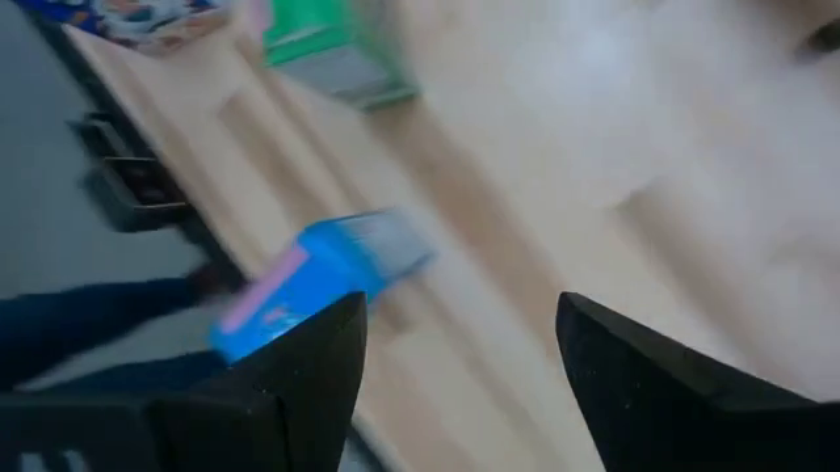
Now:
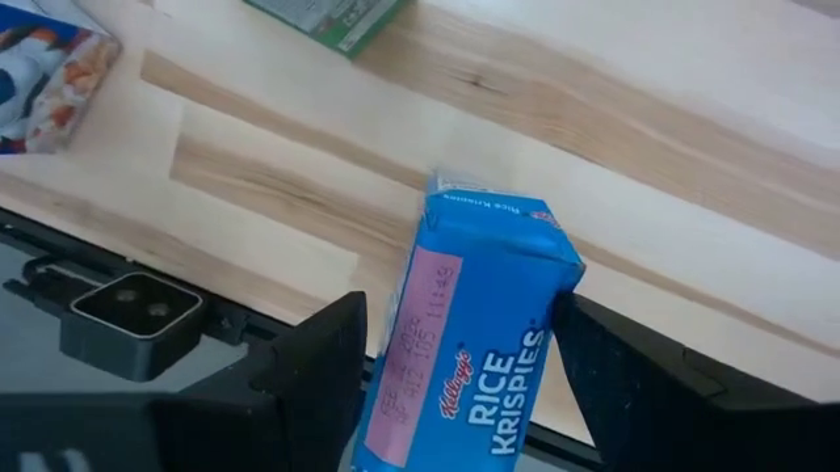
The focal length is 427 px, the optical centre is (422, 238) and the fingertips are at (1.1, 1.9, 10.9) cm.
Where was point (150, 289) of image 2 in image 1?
[156, 176]
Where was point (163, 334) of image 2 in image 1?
[148, 210]
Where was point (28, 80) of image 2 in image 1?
[162, 16]
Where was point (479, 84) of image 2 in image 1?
[431, 172]
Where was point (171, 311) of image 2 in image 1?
[163, 198]
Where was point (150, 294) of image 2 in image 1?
[154, 179]
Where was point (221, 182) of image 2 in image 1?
[243, 138]
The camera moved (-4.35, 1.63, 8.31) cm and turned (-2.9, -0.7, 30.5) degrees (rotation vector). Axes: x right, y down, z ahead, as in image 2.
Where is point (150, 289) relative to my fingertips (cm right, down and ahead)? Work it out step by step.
In image 1: (156, 176)
Lens distortion: small, but the parallax is too slight for a reliable depth
Depth by eye ≈ 21.8 cm
Right of the camera ≈ -14.1 cm
Down from the camera ≈ 2.6 cm
From the fingertips = (right, down, depth) - fingertips = (-14.1, 2.6, 21.8) - (1.1, 1.9, 10.9) = (-15.2, 0.7, 10.9) cm
Between the fingers? no
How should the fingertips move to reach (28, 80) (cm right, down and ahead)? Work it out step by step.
In image 1: (162, 16)
Lens distortion: small
Corrected for the turn = (162, 16) rotated by (2.9, 0.7, -30.5) degrees = (81, 156)
Shift in y = 156 - 80 = 76 px
Pixels from centre = 156 - 238 = -82 px
Depth = (focal length * move down - pixels from centre * move ahead) / shift = (427 * 1.63 - (-82) * 8.31) / 76 = (696.01 - (-681.42)) / 76 = 1377.43 / 76 = 18.1 cm
Right of the camera ≈ -16.9 cm
Down from the camera ≈ -6.8 cm
From the fingertips = (right, down, depth) - fingertips = (-16.9, -6.8, 18.1) - (1.1, 1.9, 10.9) = (-18.0, -8.7, 7.2) cm
Between the fingers? no
